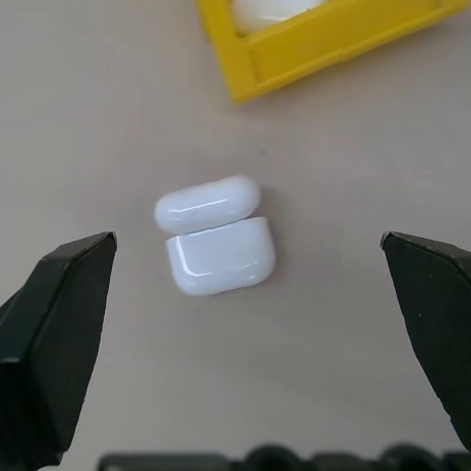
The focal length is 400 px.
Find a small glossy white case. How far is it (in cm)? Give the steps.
Position in the image: (221, 250)
Endpoints: (202, 185), (229, 289)
Apparent size = √((229 − 202)² + (289 − 185)²) = 107 px
Actual size ≈ 5.1 cm
Distance from the camera = focal length × actual size ÷ apparent size = 400 × 5.1 ÷ 107 = 19.1 cm
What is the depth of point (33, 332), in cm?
6.1
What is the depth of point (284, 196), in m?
0.21
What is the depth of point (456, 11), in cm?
17.3
